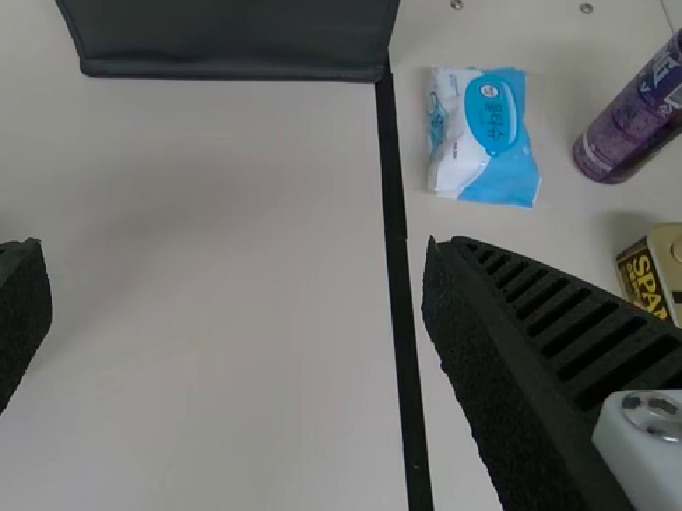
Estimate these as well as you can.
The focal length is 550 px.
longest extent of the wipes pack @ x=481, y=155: 4.6 inches.
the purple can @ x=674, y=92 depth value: 15.3 inches.
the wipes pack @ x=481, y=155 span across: 3.2 inches.
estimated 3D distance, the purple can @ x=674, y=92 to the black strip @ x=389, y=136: 8.6 inches.
